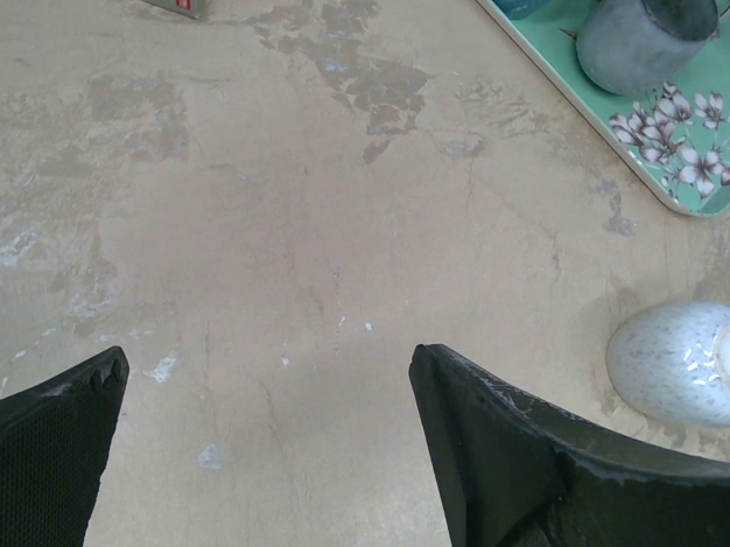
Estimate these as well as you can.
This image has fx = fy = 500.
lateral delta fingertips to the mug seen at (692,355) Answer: Approximately 11.1 in right.
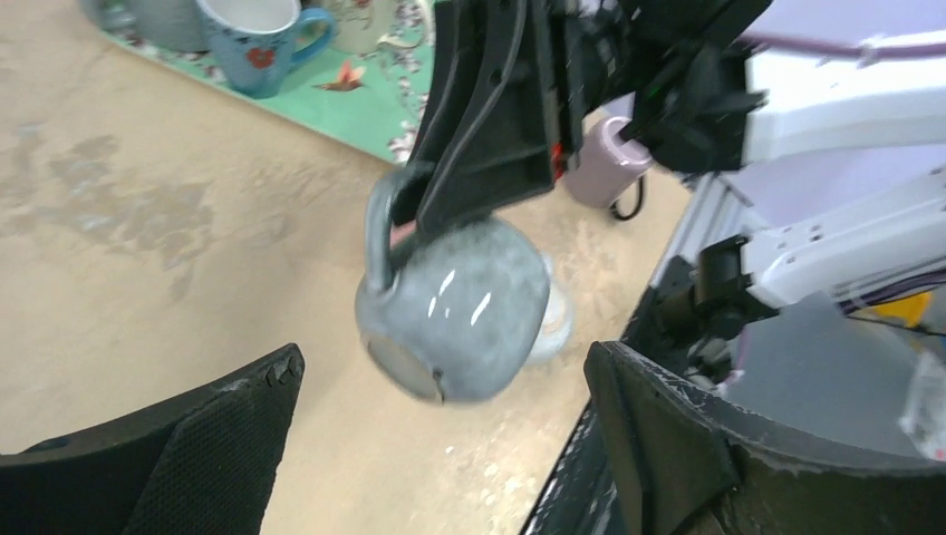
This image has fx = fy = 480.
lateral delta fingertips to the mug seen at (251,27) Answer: Approximately 8.0 in left.
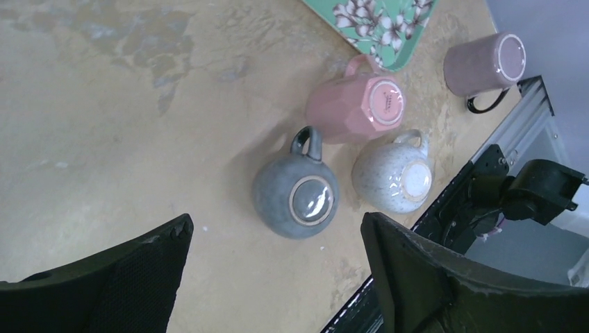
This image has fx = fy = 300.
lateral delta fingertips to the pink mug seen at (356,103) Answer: Approximately 2.7 in right.
